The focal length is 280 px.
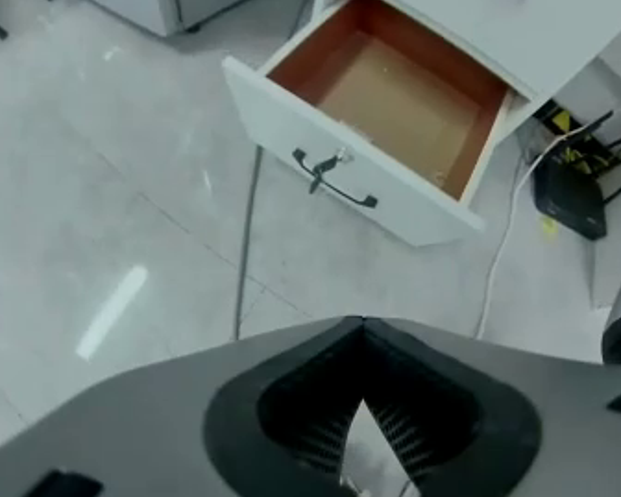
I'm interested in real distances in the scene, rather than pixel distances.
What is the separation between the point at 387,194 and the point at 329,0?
0.933 ft

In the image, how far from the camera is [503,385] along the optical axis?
5.2cm

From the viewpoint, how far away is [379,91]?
398 mm

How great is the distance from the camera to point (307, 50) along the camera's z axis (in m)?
0.315

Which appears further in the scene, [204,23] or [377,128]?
[204,23]

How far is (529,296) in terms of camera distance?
1.538 feet

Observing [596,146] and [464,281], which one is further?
[596,146]

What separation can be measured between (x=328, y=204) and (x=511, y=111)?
30.9 cm

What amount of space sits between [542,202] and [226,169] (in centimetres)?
68.2

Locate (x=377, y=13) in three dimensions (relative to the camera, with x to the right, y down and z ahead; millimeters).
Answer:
(100, -383, 345)

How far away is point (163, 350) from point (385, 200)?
0.351m

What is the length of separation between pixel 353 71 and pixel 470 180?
0.271 meters

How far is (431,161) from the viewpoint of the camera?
390mm

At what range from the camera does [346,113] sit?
1.280 ft

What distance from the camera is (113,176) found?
0.415 meters

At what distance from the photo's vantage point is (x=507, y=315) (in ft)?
1.484

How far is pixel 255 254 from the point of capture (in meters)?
0.422

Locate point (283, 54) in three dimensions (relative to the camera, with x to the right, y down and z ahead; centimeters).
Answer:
(-4.0, -22.9, 28.4)

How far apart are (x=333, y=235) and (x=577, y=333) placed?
1.941 ft

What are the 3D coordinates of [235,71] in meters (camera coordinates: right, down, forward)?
(-0.078, -0.166, 0.233)

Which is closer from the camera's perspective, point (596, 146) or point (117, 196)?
point (117, 196)
